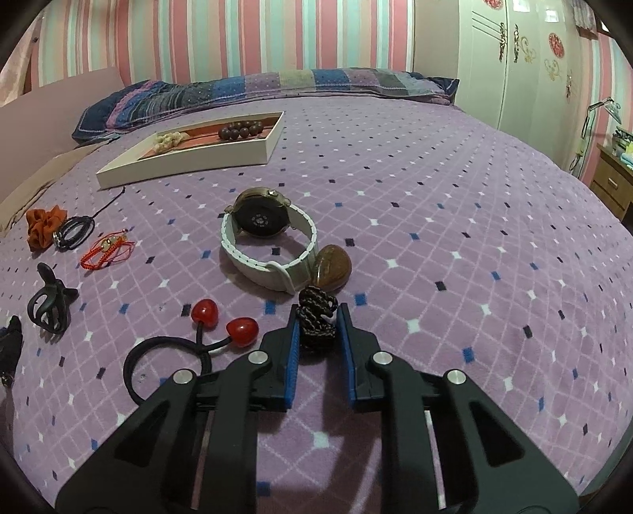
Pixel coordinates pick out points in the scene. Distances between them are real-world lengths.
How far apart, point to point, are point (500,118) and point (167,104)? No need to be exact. 1.96m
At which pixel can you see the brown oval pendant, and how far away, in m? (331,268), 0.14m
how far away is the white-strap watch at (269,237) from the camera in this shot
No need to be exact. 0.18m
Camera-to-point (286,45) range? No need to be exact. 1.24m
